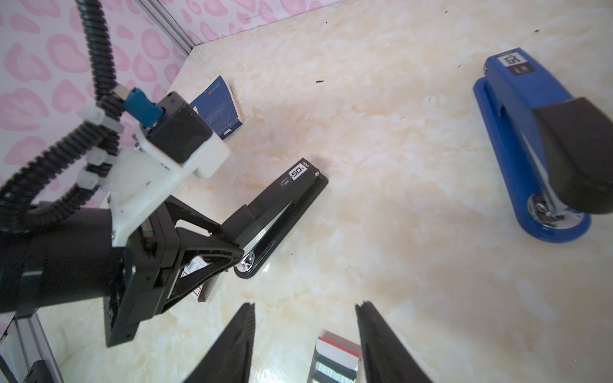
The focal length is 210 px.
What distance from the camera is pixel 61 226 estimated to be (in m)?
0.123

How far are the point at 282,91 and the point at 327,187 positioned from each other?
19.9 centimetres

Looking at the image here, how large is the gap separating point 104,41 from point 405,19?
34.6 cm

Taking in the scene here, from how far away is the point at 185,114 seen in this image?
0.130 m

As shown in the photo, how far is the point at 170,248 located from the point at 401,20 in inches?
15.06

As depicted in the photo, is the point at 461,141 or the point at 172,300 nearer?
the point at 172,300

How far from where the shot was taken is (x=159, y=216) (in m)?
0.160

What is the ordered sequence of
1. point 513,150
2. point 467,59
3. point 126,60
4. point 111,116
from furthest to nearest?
1. point 126,60
2. point 467,59
3. point 513,150
4. point 111,116

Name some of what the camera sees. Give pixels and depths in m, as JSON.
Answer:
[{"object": "black stapler", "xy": [285, 195], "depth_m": 0.228}, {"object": "counter", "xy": [397, 232], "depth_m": 0.204}, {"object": "staples", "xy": [334, 368], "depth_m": 0.180}]

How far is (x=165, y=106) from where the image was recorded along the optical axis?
0.135 m

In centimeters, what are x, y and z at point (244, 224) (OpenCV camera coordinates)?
(-6.2, 3.1, 22.0)

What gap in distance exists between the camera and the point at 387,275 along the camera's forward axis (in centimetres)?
19.4

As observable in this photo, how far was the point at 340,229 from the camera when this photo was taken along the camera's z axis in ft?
0.754

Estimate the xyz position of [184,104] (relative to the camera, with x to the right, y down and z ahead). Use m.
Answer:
(-0.072, -0.049, 0.129)

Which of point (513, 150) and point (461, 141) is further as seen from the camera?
point (461, 141)

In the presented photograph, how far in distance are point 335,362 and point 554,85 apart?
25.6cm

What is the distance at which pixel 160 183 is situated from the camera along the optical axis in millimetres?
140

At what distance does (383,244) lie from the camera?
205mm
